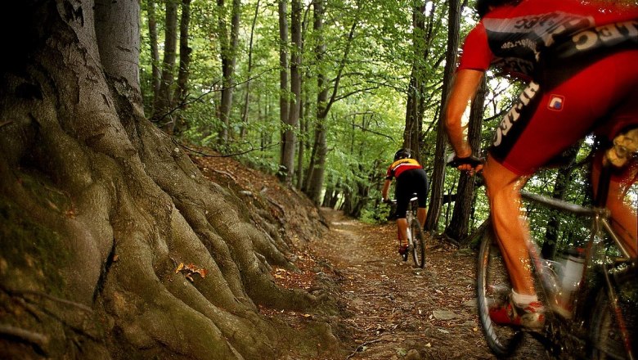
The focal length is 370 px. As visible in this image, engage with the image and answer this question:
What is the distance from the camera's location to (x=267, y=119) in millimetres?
20500

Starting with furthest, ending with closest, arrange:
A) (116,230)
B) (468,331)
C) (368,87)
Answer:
1. (368,87)
2. (468,331)
3. (116,230)

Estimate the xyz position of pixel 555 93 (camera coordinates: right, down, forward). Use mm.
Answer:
(1239, -452, 1912)

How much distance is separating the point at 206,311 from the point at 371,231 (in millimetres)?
12005

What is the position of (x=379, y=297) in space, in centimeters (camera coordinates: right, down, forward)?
(84, 162, 505)

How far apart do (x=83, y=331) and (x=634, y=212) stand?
3068 millimetres

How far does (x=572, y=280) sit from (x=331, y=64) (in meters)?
9.56

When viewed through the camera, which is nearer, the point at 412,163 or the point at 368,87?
the point at 412,163

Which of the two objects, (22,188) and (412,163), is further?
(412,163)

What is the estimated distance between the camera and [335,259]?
8008 millimetres

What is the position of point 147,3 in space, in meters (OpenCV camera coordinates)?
(-3.98, -4.10, 8.49)

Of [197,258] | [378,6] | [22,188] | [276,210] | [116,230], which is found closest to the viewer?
[22,188]

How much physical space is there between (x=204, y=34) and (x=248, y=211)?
5787 millimetres

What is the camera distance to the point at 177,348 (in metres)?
2.42

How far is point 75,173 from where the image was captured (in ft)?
8.31

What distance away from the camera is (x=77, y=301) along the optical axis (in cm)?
201

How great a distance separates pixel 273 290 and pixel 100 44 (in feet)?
9.95

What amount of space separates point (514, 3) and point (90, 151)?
3.04 metres

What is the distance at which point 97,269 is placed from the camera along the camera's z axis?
2238 mm

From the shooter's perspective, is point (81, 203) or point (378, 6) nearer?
point (81, 203)

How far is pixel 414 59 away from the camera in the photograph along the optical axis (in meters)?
9.23

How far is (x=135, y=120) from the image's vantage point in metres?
3.73

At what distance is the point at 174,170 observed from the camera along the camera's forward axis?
3887 millimetres
